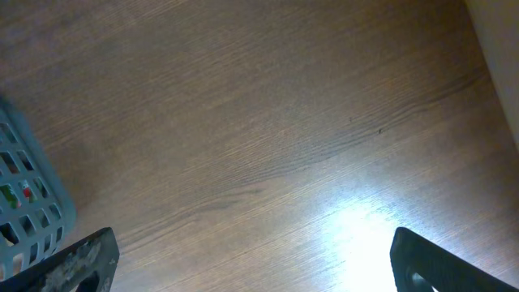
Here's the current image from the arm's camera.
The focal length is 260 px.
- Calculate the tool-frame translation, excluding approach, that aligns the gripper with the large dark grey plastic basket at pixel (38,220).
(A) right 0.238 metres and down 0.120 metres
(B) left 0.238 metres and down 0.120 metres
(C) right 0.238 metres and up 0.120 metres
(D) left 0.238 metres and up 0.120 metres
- B
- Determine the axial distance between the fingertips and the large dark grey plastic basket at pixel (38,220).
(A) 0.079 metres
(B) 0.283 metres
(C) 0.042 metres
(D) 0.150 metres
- D
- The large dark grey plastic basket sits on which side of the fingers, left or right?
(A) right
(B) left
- B
